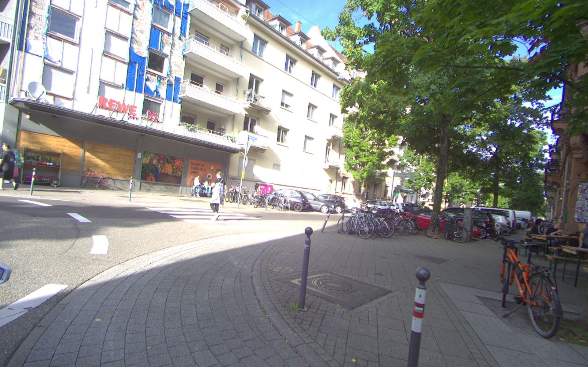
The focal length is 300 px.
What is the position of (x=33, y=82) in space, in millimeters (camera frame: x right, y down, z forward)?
(-12382, -4972, 14312)

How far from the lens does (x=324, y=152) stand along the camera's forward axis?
3341 cm

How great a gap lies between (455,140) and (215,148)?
14498 millimetres

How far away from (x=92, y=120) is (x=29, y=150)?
10.5 ft

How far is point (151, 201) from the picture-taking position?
47.2ft

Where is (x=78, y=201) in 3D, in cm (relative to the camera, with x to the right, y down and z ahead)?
(-816, 35, 1136)

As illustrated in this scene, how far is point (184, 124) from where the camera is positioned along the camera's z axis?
19660 millimetres

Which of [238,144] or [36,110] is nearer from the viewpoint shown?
[36,110]

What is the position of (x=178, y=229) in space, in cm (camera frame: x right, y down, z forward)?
(-322, 100, 830)

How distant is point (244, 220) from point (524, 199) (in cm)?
7741

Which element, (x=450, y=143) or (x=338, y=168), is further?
(x=338, y=168)

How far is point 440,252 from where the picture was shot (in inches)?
371

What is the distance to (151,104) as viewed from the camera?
19.0 meters

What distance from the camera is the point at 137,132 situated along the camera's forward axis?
16.8 m

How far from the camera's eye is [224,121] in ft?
77.9

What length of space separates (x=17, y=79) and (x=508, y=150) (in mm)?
36188

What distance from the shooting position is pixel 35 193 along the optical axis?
451 inches

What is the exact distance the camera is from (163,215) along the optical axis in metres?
10.5

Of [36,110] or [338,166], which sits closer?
[36,110]

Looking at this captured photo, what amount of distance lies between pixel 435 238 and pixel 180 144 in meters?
16.4

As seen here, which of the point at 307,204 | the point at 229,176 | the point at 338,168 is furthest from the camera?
the point at 338,168

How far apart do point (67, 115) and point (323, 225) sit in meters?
13.0

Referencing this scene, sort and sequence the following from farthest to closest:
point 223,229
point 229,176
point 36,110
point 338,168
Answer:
point 338,168 → point 229,176 → point 36,110 → point 223,229
